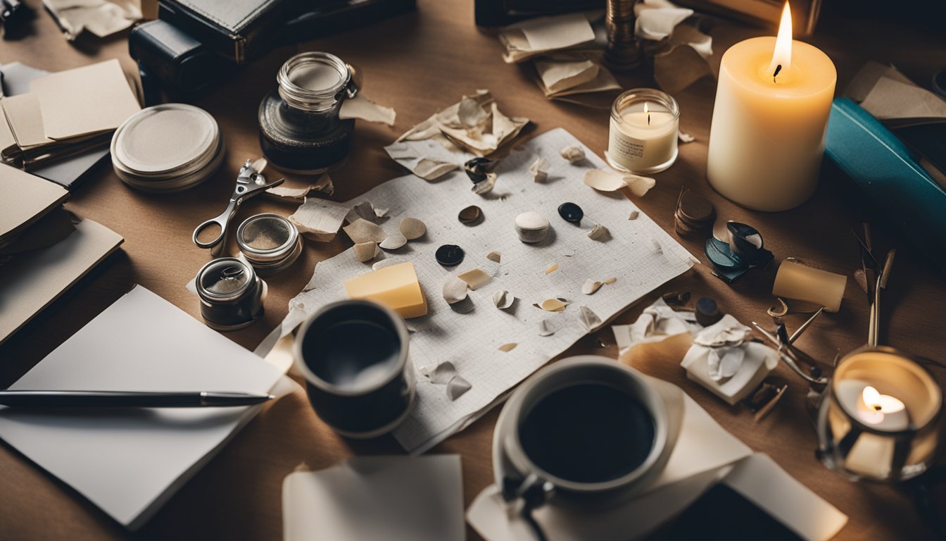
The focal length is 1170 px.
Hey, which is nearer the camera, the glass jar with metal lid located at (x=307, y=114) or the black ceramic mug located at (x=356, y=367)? the black ceramic mug
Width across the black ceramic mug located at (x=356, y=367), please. roughly 58 millimetres
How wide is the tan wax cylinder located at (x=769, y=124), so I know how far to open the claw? roughly 70 millimetres
